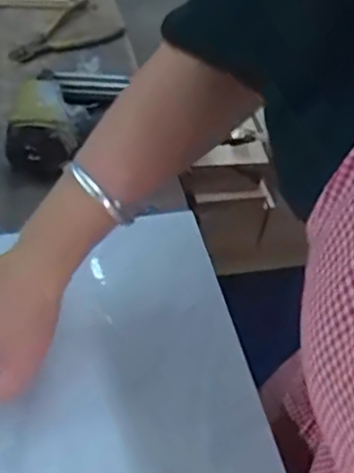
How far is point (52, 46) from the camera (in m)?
0.804
